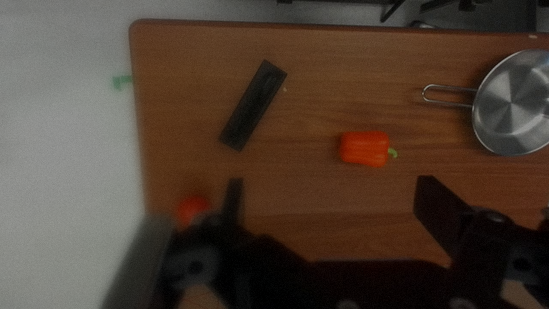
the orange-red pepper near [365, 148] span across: 4.4 cm
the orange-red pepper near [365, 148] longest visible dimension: 6.3 cm
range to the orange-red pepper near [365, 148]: 39.1 cm
